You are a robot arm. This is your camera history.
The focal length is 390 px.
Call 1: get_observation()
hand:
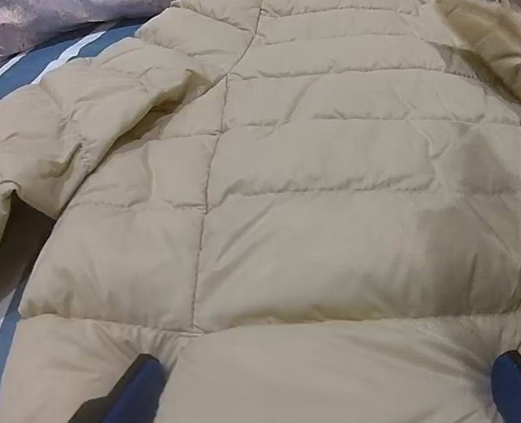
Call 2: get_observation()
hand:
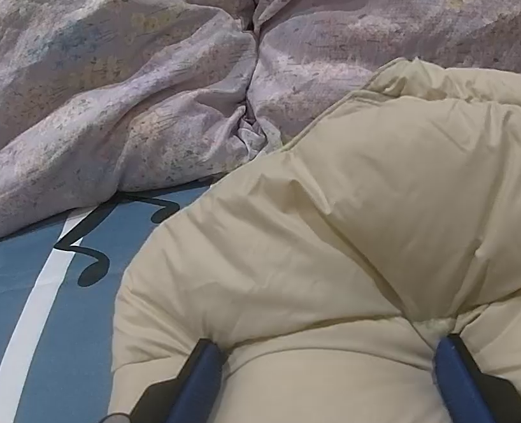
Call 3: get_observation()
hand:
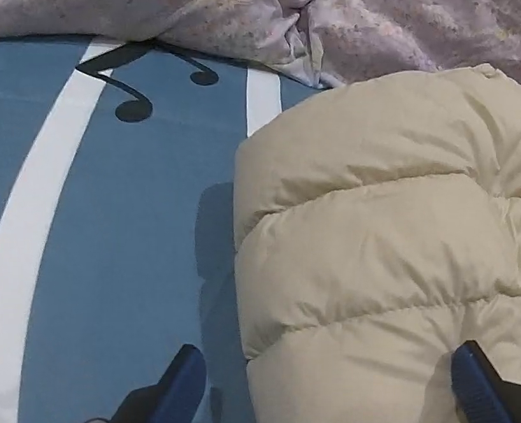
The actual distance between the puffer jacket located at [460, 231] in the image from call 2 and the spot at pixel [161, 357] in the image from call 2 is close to 4 inches.
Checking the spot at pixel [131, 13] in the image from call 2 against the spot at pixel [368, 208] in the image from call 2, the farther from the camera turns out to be the spot at pixel [131, 13] in the image from call 2.
